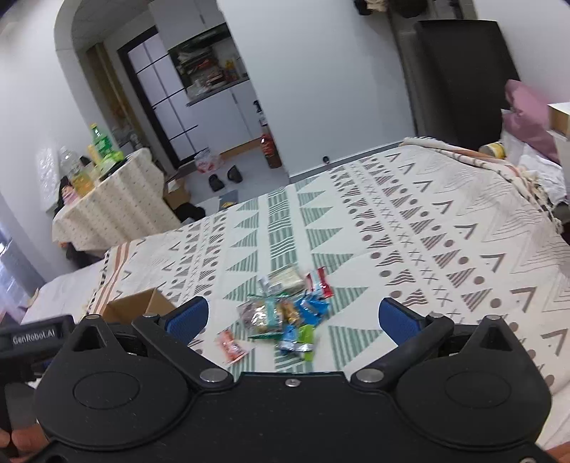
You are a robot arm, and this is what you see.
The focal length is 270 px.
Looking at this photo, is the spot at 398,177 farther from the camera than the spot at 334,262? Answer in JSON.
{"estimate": true}
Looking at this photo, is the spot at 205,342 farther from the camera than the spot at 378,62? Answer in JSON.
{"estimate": false}
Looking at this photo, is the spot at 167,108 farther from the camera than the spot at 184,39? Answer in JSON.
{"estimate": true}
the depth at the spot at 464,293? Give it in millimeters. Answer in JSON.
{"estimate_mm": 300}
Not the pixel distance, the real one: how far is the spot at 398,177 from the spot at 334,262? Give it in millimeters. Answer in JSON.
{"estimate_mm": 275}
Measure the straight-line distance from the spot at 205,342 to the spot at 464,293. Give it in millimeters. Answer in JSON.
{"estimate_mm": 405}
